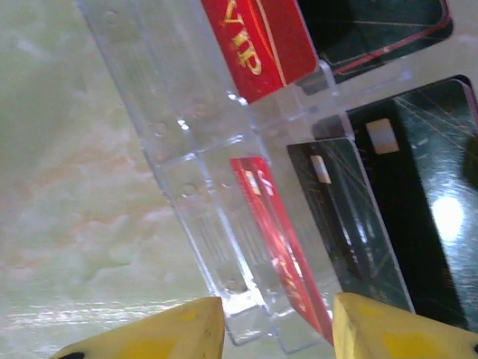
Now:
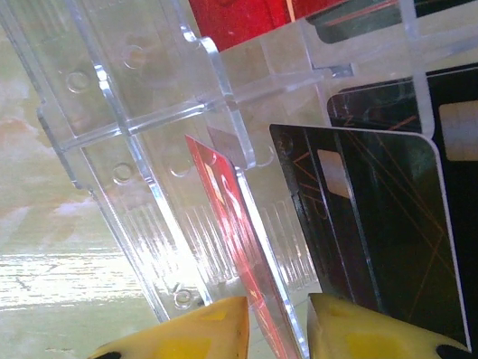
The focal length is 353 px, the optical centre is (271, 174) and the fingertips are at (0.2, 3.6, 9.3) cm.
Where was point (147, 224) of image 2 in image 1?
[206, 227]
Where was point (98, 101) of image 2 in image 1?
[176, 139]
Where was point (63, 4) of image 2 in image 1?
[155, 81]
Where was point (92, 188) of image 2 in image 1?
[171, 199]
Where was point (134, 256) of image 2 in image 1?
[197, 251]
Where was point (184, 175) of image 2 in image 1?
[230, 187]
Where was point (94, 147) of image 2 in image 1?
[170, 172]
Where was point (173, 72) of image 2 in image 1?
[222, 118]
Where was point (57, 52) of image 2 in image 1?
[148, 111]
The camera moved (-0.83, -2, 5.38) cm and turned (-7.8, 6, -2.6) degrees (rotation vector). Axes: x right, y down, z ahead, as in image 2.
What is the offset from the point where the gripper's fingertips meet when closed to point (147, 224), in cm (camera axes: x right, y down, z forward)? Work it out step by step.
In image 1: (206, 227)
Lens distortion: small
With the camera's turn undone = (206, 227) rotated by (7.8, -6, 2.6) degrees = (166, 175)
Disparity in y = 175 - 224 = -49 px
Pixels from centre = 175 - 174 = 1 px
Depth = (focal length * move down - pixels from centre * move ahead) / disparity = (353 * (-2) - 1 * 5.38) / (-49) = (-706 - 5.38) / (-49) = -711.38 / (-49) = 14.5 cm
Right of the camera = (x - centre x) * depth / focal length = (147 - 271) * 14.5 / 353 = -5.1 cm
Down from the camera = (y - centre y) * depth / focal length = (224 - 174) * 14.5 / 353 = 2.1 cm
Offset = (right, down, depth) - fingertips = (-5.1, 2.1, 14.5) - (0.2, 3.6, 9.3) = (-5.3, -1.5, 5.2) cm
Between the fingers? no
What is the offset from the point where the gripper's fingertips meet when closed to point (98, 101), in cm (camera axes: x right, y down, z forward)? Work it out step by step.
In image 1: (176, 139)
Lens distortion: small
With the camera's turn undone = (176, 139) rotated by (7.8, -6, 2.6) degrees = (135, 82)
Disparity in x = 135 - 98 = 37 px
Pixels from centre = 135 - 271 = -136 px
Depth = (focal length * move right - pixels from centre * move ahead) / disparity = (353 * (-0.83) - (-136) * 5.38) / 37 = (-292.99 - (-731.68)) / 37 = 438.69 / 37 = 11.9 cm
Right of the camera = (x - centre x) * depth / focal length = (98 - 271) * 11.9 / 353 = -5.8 cm
Down from the camera = (y - centre y) * depth / focal length = (101 - 174) * 11.9 / 353 = -2.5 cm
Offset = (right, down, depth) - fingertips = (-5.8, -2.5, 11.9) - (0.2, 3.6, 9.3) = (-6.0, -6.1, 2.6) cm
Between the fingers? no
